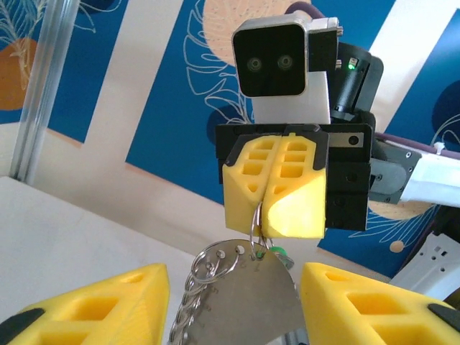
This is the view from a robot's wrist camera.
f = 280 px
Knock the tiny light @ <350, 66> into the keys @ <244, 287>: which way does the keys @ <244, 287> go on camera, left or right?
left

If a marble started at the tiny light @ <350, 66> and rolled straight toward the left edge of the photo, would it cross the photo's centre line?
yes

Treated as a south-up map, would the tiny light @ <350, 66> lie to the south of the keys @ <244, 287>?
yes

Cropping slivers off the image's upper edge, which object is lost sooner, the keys @ <244, 287> or the tiny light @ <350, 66>?
the tiny light

If depth is the z coordinate along the optical axis, pointing away from the lens, is the depth of the tiny light @ <350, 66> higher than that of the keys @ <244, 287>?
yes

